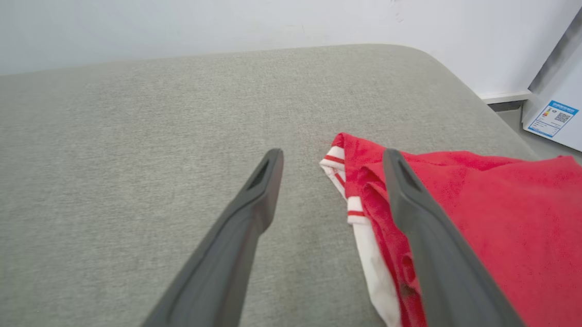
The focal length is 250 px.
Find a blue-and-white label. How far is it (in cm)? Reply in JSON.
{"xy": [557, 114], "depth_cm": 68.9}
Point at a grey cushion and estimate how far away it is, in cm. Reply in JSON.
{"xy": [138, 138], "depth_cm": 20.8}
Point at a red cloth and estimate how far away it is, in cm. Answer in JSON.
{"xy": [566, 248], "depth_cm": 13.5}
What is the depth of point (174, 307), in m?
0.052
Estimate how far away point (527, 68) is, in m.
0.714
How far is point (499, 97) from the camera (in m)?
0.766
